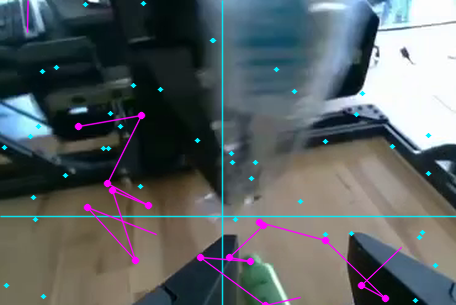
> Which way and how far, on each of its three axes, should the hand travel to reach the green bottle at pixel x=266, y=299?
0.7 centimeters left, 18.6 centimeters down and 22.0 centimeters forward to get there.
